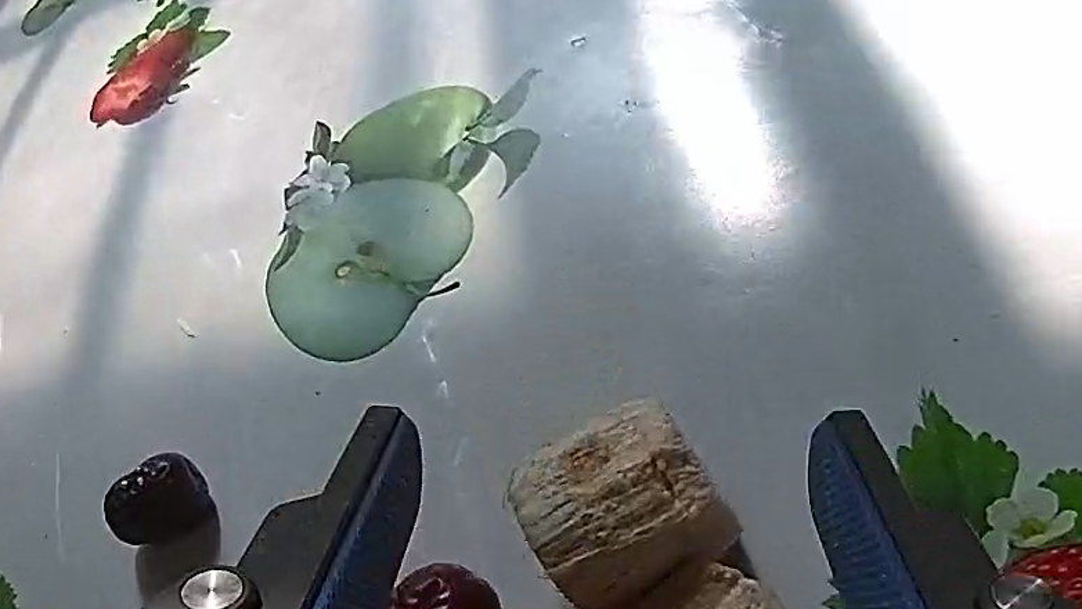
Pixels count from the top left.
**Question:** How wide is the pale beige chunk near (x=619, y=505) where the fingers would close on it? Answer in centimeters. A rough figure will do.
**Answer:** 3 cm

